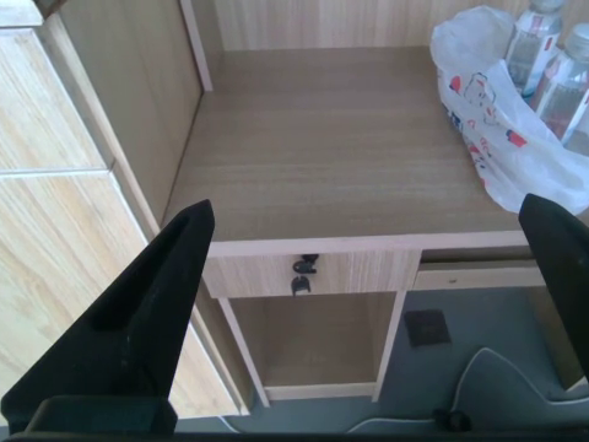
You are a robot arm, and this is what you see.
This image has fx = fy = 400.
Q1. Which of pixel (466,349) and pixel (11,409) is at the greater distance from the camera?
A1. pixel (466,349)

Q2. Range to pixel (241,71) (metres)?
A2. 0.696 metres

Q3. Is pixel (195,371) out past 1 metre from the camera? True or false?
A3. false

Q4. In terms of depth, which comes first from the camera: pixel (178,195) or pixel (558,227)?
A4. pixel (558,227)

